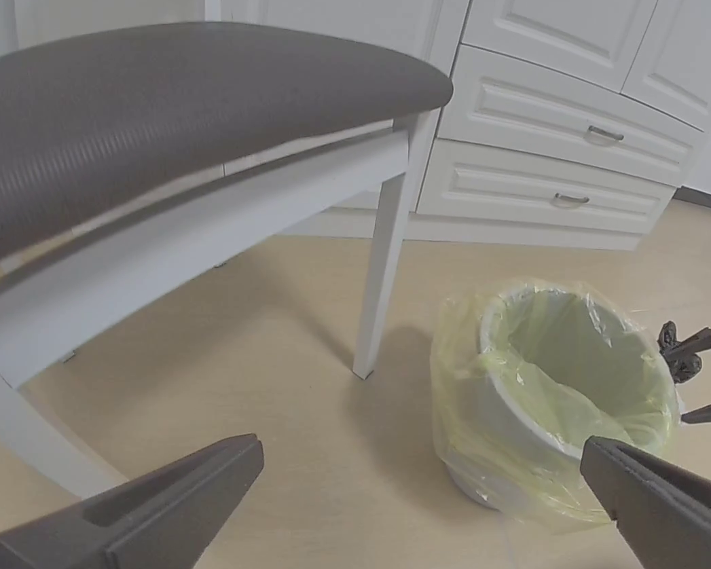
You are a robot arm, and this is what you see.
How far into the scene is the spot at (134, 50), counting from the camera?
Close to 8.0 in.
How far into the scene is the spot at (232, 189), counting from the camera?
Close to 6.9 in.
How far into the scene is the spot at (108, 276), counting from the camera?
Close to 5.4 in.
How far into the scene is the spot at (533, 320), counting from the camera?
Close to 15.5 in.
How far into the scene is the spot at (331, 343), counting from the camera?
Close to 23.3 in.
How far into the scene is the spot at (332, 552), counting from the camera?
Close to 14.2 in.
